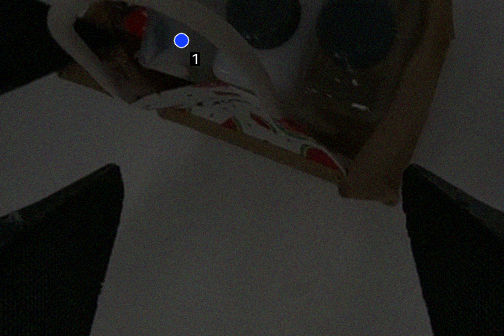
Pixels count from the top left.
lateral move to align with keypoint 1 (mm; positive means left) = +41
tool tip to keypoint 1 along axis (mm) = 100
